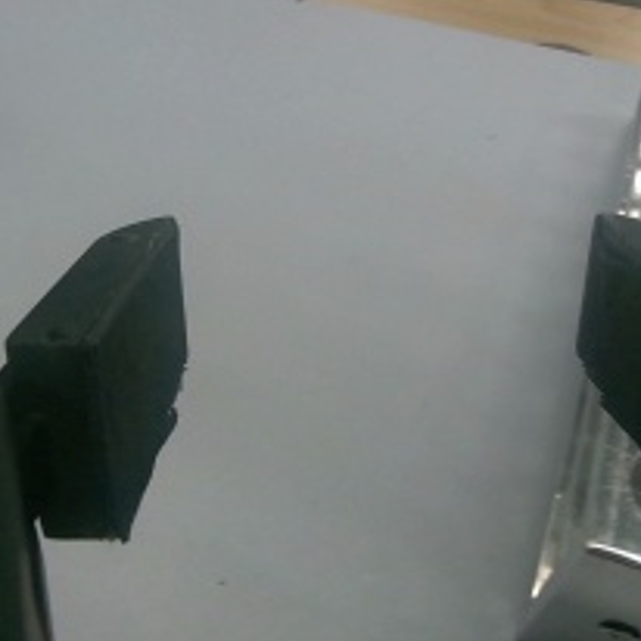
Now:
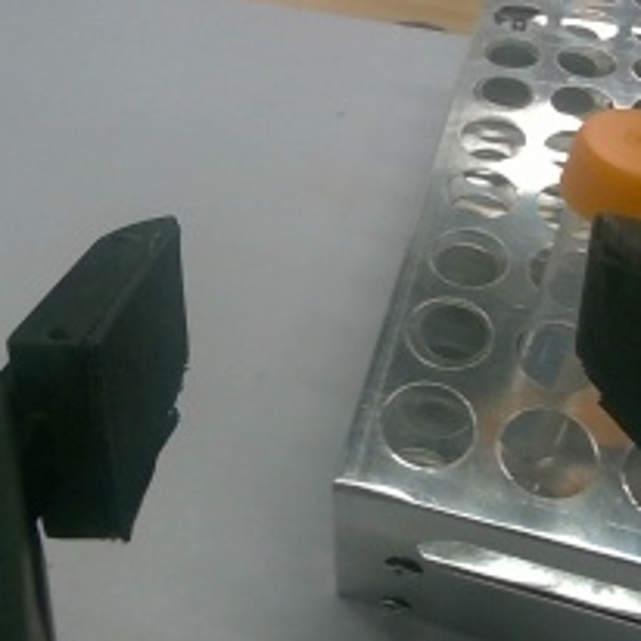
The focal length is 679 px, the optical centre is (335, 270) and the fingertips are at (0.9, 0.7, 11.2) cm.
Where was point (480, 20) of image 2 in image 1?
out of view
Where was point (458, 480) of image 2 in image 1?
out of view
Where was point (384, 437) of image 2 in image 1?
[635, 500]
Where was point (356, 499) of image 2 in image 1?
[608, 566]
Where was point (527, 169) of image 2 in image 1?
out of view
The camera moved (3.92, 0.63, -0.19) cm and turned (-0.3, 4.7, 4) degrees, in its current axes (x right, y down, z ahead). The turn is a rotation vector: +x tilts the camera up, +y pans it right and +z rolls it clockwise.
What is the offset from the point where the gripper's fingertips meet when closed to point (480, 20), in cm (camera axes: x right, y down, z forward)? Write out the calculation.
Same point in image 1: out of view, so can't triangulate
Estimated depth: about 23.6 cm
Right of the camera = (x - centre x) * depth / focal length = (480 - 335) * 23.6 / 679 = 5.0 cm
Down from the camera = (y - centre y) * depth / focal length = (20 - 270) * 23.6 / 679 = -8.7 cm
Offset = (right, down, depth) - fingertips = (5.0, -8.7, 23.6) - (0.9, 0.7, 11.2) = (4.1, -9.4, 12.4) cm
Would the fingertips close on that exact spot? no
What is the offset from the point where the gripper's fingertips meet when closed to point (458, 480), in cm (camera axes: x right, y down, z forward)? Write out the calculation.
Same point in image 1: out of view, so can't triangulate
Estimated depth: about 12.8 cm
Right of the camera = (x - centre x) * depth / focal length = (458 - 335) * 12.8 / 679 = 2.3 cm
Down from the camera = (y - centre y) * depth / focal length = (480 - 270) * 12.8 / 679 = 4.0 cm
Offset = (right, down, depth) - fingertips = (2.3, 4.0, 12.8) - (0.9, 0.7, 11.2) = (1.4, 3.3, 1.6) cm
Would the fingertips close on that exact spot? no
